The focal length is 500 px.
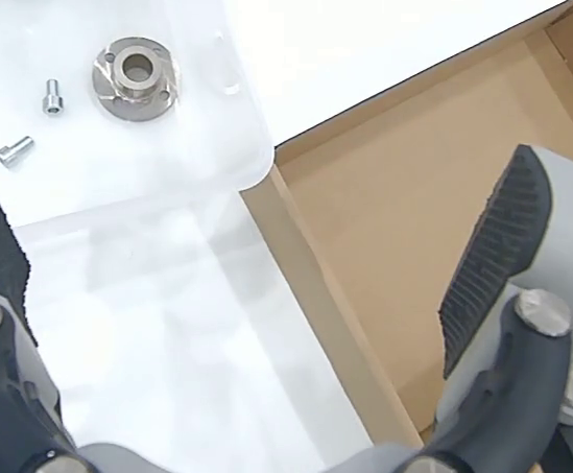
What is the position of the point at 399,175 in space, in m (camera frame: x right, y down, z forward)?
(0.075, -0.039, 0.346)

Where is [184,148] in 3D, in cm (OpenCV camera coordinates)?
(-6.5, -5.2, 30.8)

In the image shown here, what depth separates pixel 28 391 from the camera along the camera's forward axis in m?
0.08

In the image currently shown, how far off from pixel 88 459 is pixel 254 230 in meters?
0.25

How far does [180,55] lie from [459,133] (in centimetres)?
20.6

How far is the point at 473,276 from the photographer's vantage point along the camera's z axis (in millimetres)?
98

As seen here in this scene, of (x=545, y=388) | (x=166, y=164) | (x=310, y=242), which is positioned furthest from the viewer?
(x=166, y=164)

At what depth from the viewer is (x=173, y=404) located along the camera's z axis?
0.30 metres

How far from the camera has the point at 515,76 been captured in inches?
14.80

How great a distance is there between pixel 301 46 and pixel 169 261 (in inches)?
6.55

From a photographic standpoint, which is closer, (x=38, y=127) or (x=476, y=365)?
(x=476, y=365)

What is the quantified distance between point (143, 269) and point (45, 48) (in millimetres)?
149

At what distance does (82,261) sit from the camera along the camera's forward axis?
0.29 metres

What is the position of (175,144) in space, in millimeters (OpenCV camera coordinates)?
(-70, -54, 308)

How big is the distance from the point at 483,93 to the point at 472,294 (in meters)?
0.32

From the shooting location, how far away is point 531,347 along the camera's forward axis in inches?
3.08

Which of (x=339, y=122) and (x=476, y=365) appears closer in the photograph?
(x=476, y=365)

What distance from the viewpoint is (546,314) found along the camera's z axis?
79 millimetres

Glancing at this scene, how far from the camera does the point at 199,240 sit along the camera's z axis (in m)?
0.31

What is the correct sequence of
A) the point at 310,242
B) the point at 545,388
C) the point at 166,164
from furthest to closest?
the point at 166,164, the point at 310,242, the point at 545,388

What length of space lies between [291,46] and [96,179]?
0.15m

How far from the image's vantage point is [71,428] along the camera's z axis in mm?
289

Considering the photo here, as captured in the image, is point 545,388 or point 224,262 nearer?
point 545,388
